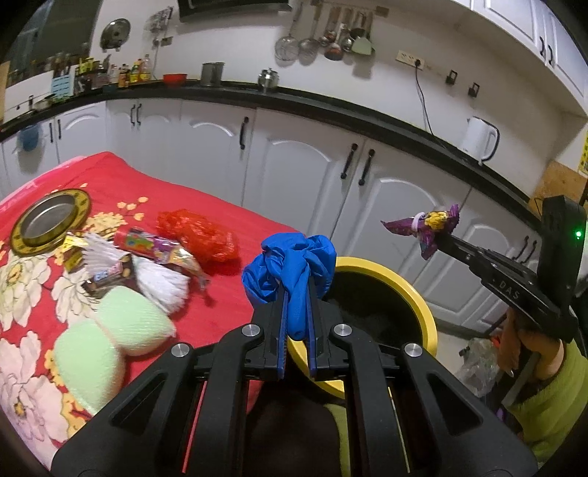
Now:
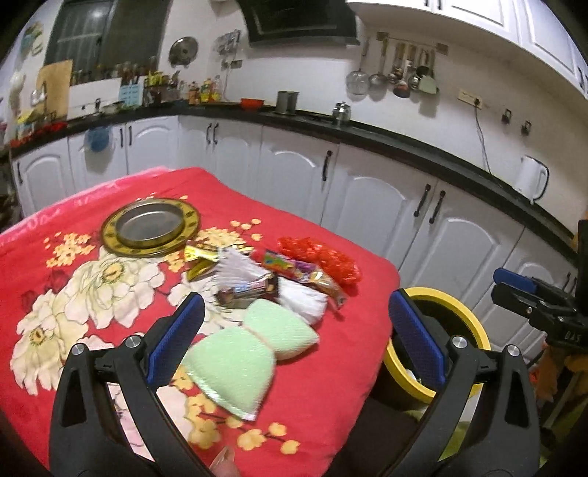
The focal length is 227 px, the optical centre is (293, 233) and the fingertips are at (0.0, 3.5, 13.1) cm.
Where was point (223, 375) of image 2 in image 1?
[76, 372]
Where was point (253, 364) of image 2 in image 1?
[98, 361]
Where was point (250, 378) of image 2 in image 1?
[94, 376]
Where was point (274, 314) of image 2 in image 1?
[124, 303]
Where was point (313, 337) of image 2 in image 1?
[165, 329]
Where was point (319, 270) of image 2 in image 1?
[183, 248]
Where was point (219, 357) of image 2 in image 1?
[72, 352]
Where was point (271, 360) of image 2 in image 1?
[115, 356]
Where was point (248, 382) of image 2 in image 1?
[92, 380]
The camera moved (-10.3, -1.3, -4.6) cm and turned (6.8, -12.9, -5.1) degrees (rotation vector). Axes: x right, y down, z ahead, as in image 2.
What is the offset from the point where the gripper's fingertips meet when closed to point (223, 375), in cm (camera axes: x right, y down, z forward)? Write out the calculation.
Same point in image 1: (76, 372)
Lens distortion: too large to triangulate
Estimated depth ≈ 15.8 cm
Right of the camera ≈ -5.9 cm
Down from the camera ≈ 12.0 cm
Offset = (right, down, depth) − fingertips = (-5.9, 12.0, 15.8) − (0.0, 3.5, 13.1) = (-5.9, 8.5, 2.7) cm
If I closed now, would that point be between the fingertips? no
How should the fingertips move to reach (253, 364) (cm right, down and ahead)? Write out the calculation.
Same point in image 1: (98, 361)
Lens distortion: too large to triangulate
Estimated depth ≈ 17.2 cm
Right of the camera ≈ -3.6 cm
Down from the camera ≈ 11.4 cm
Offset = (right, down, depth) − fingertips = (-3.6, 11.4, 17.2) − (0.0, 3.5, 13.1) = (-3.6, 7.9, 4.1) cm
If I closed now, would that point be between the fingertips? no
